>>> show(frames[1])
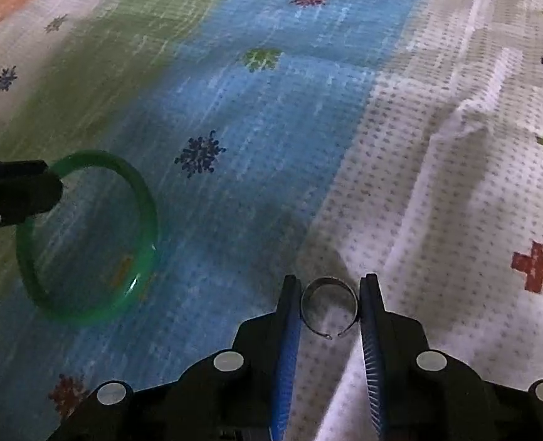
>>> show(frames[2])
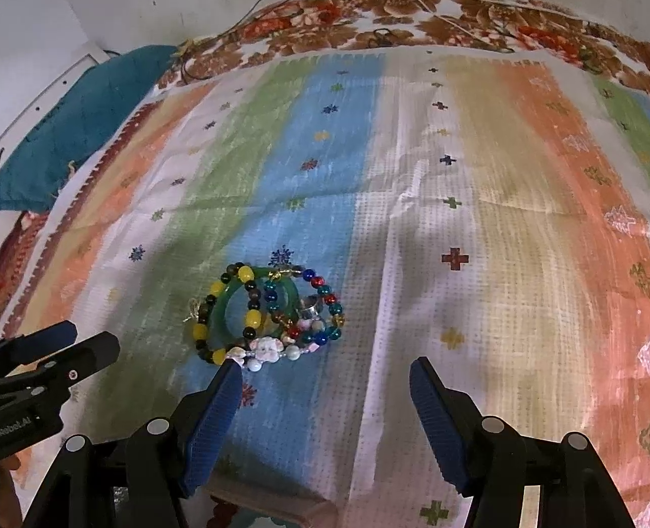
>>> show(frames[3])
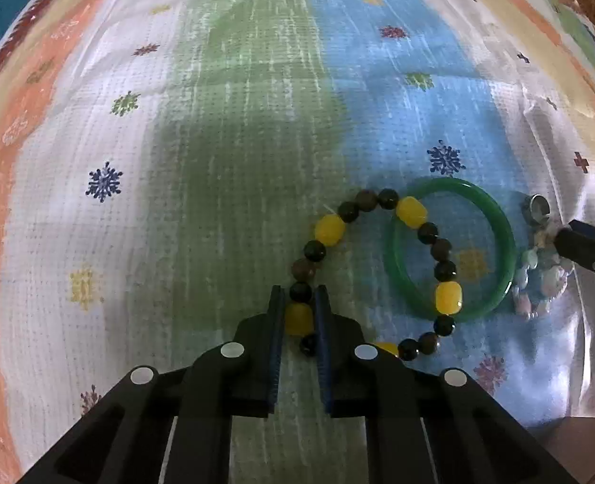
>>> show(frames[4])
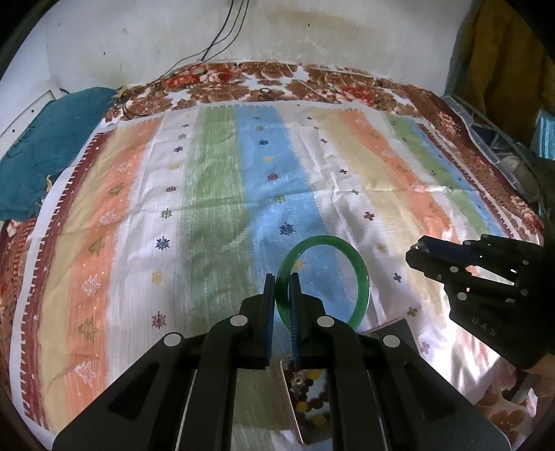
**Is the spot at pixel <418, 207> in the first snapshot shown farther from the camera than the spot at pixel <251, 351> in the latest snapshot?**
Yes.

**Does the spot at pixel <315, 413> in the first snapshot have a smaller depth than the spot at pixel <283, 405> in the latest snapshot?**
Yes.

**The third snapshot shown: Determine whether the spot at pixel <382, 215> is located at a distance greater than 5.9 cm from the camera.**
Yes.

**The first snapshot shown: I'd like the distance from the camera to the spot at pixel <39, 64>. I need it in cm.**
21.8 cm.

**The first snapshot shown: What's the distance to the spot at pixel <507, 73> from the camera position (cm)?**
15.1 cm.

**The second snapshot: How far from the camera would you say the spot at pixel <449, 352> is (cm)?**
18.5 cm.

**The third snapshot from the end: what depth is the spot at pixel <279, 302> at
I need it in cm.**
23.0 cm.

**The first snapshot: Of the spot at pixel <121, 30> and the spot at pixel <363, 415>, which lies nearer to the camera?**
The spot at pixel <363, 415>.

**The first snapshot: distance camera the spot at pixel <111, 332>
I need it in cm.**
13.9 cm.

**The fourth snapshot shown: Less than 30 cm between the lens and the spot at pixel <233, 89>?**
No.

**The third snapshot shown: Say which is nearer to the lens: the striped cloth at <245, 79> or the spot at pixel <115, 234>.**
The spot at pixel <115, 234>.

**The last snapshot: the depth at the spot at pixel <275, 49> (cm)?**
64.7 cm.

